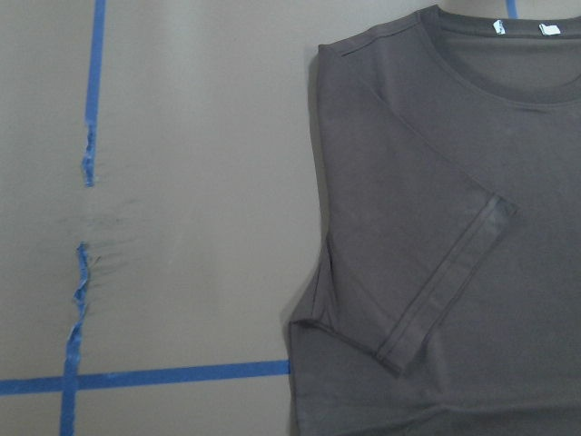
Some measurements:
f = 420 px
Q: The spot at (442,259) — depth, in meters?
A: Approx. 0.33 meters.
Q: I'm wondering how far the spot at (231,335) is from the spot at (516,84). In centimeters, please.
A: Approx. 35 centimeters.
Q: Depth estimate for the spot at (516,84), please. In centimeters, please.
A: Approx. 40 centimeters.
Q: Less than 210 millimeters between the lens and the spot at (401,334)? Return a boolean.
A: False
